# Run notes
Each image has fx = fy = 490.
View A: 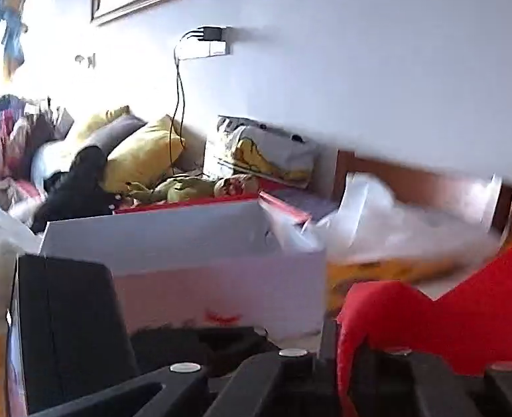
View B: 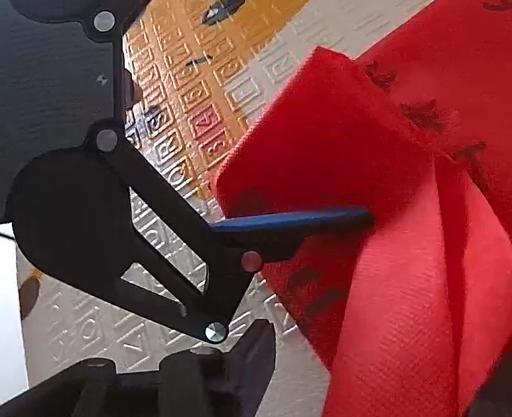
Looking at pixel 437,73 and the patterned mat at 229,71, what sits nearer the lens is pixel 437,73.
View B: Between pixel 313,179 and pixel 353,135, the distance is 2.3 centimeters.
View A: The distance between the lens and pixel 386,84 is 101.8 centimeters.
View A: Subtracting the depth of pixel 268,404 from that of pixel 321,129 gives 113.1 centimeters.
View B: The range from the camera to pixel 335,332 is 16.8 centimeters.
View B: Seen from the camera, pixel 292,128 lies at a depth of 18.8 centimeters.
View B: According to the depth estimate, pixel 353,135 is 17.8 centimeters from the camera.
